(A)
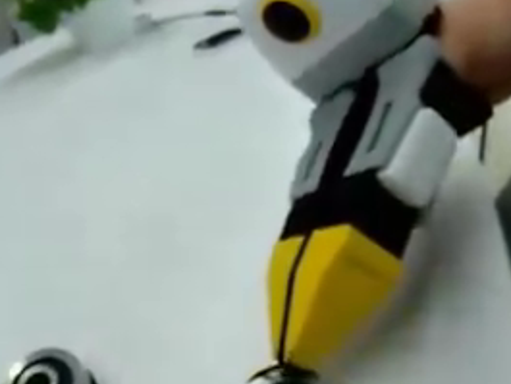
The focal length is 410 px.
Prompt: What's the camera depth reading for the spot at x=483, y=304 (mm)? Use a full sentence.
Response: The distance from the camera to the spot at x=483, y=304 is 166 millimeters.

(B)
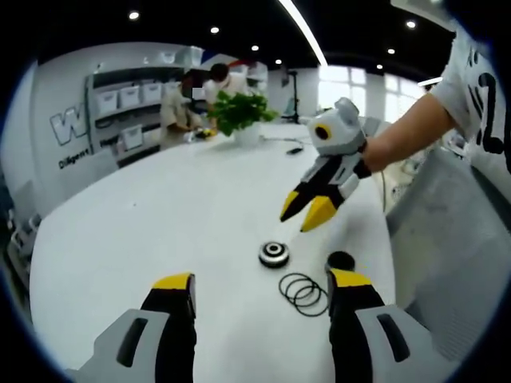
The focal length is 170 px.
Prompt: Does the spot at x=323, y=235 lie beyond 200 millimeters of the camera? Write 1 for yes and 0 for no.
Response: 1

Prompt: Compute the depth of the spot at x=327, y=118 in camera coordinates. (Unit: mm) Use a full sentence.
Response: In this image, the depth of the spot at x=327, y=118 is roughly 206 millimeters.

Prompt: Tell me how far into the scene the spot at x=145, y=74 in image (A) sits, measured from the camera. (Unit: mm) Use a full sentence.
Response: Relative to the camera, the spot at x=145, y=74 in image (A) sits at a depth of 517 millimeters.

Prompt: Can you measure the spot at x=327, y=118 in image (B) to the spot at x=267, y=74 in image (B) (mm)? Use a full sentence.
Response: Measured point to point, the spot at x=327, y=118 in image (B) and the spot at x=267, y=74 in image (B) are 4931 millimeters apart.

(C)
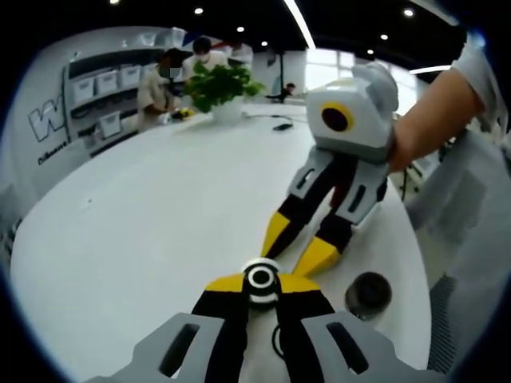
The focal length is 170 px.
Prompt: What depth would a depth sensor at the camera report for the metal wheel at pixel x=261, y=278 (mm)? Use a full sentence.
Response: Along the camera's viewing axis, the metal wheel at pixel x=261, y=278 is 124 millimeters out.

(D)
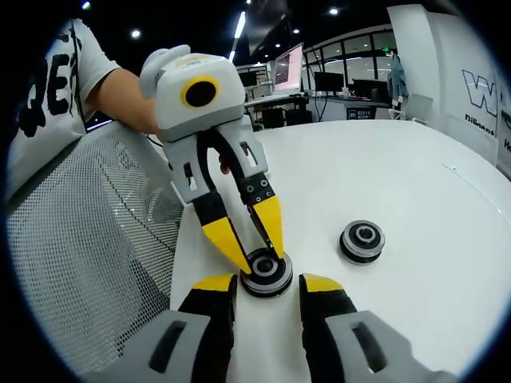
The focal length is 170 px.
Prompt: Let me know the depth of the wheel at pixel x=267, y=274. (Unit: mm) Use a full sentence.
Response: From the lens, the wheel at pixel x=267, y=274 is about 118 millimeters away.

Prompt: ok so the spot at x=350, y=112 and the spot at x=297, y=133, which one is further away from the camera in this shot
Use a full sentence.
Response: In terms of distance to the camera, between the spot at x=350, y=112 and the spot at x=297, y=133 the larger belongs to the spot at x=350, y=112.

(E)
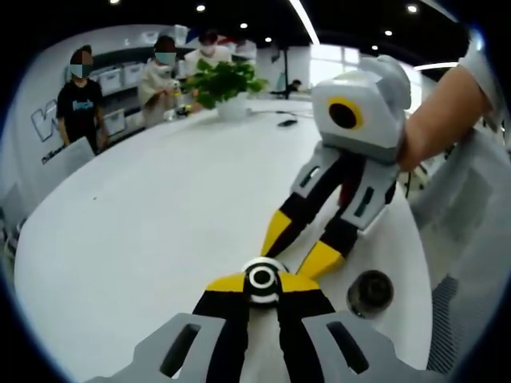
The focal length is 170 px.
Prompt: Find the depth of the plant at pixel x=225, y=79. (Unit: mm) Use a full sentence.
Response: The camera is separated from the plant at pixel x=225, y=79 by 567 millimeters.

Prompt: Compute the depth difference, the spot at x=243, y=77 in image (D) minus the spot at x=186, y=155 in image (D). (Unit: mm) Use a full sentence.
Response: The difference in camera distance, the spot at x=243, y=77 in image (D) minus the spot at x=186, y=155 in image (D), is 2496 millimeters.

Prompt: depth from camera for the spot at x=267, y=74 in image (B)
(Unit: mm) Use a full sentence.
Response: The camera sees the spot at x=267, y=74 in image (B) at a depth of 3872 millimeters.

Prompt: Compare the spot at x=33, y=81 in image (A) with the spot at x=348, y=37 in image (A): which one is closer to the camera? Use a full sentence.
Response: Of the spot at x=33, y=81 in image (A) and the spot at x=348, y=37 in image (A), the lower depth value goes to the spot at x=348, y=37 in image (A).

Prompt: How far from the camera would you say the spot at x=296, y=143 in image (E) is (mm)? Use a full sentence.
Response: The camera is separated from the spot at x=296, y=143 in image (E) by 415 millimeters.

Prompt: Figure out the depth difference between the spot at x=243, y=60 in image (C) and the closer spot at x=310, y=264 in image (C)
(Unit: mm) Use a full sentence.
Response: Subtracting the depth of the spot at x=310, y=264 in image (C) from that of the spot at x=243, y=60 in image (C) gives 2893 millimeters.

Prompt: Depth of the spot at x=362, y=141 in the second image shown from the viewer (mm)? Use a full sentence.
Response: The range from the camera to the spot at x=362, y=141 in the second image shown is 207 millimeters.

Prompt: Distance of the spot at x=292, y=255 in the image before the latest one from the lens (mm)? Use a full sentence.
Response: The scene depth at the spot at x=292, y=255 in the image before the latest one is 151 millimeters.

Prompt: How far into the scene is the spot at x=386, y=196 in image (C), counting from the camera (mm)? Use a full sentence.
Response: The spot at x=386, y=196 in image (C) has a depth from the camera of 239 millimeters.

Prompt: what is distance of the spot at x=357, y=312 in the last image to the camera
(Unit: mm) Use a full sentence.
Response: The spot at x=357, y=312 in the last image sits 95 millimeters from the camera.

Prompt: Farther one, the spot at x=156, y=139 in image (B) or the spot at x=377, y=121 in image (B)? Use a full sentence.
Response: From the camera's viewpoint, the farther of the spot at x=156, y=139 in image (B) and the spot at x=377, y=121 in image (B) is the spot at x=156, y=139 in image (B).

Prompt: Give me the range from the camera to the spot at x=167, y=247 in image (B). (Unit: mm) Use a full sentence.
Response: The range from the camera to the spot at x=167, y=247 in image (B) is 252 millimeters.

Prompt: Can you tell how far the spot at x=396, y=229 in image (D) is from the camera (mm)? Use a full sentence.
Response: The spot at x=396, y=229 in image (D) is at a depth of 143 millimeters.

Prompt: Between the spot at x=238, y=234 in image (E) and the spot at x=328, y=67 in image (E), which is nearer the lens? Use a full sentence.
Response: In the depth comparison of the spot at x=328, y=67 in image (E) and the spot at x=238, y=234 in image (E), the closer one is the spot at x=238, y=234 in image (E).

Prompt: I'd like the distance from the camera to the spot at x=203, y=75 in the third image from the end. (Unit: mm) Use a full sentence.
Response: As far as I can tell, the spot at x=203, y=75 in the third image from the end is 587 millimeters from the camera.

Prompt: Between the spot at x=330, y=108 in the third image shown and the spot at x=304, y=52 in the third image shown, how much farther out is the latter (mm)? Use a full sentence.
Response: The additional distance from the camera to the spot at x=304, y=52 in the third image shown, beyond the spot at x=330, y=108 in the third image shown, is 3006 millimeters.

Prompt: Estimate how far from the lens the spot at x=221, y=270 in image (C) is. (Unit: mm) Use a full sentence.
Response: The spot at x=221, y=270 in image (C) sits 146 millimeters from the camera.

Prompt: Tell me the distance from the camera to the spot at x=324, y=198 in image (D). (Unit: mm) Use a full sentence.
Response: As far as I can tell, the spot at x=324, y=198 in image (D) is 213 millimeters from the camera.

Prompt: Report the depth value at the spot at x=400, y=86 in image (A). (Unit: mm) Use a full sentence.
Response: Relative to the camera, the spot at x=400, y=86 in image (A) sits at a depth of 146 millimeters.

